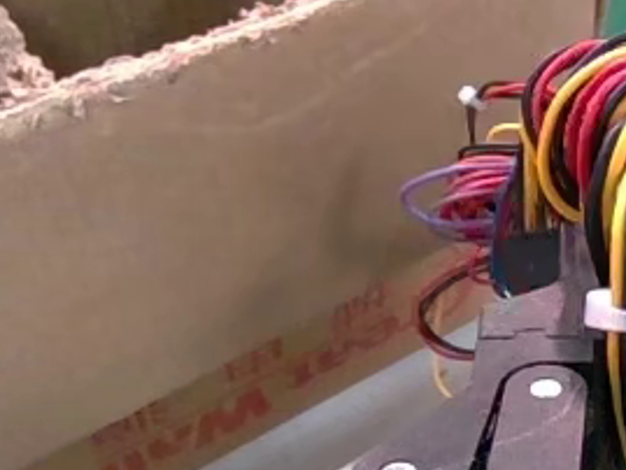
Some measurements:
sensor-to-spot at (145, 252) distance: 0.32m
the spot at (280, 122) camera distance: 0.31m
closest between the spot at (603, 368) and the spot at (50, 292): the spot at (603, 368)
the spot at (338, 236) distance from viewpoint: 0.35m
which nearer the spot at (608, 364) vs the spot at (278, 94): the spot at (608, 364)
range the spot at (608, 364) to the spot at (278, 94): 0.19m
